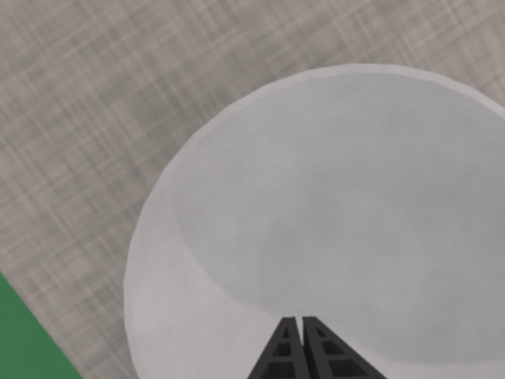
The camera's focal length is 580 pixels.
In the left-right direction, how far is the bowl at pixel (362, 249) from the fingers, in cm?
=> My estimate is 3.5 centimeters right.
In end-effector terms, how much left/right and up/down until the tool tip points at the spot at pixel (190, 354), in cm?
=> Shift it 3.9 centimeters left and 3.7 centimeters down.
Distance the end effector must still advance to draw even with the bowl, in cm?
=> It's 9.8 centimeters.
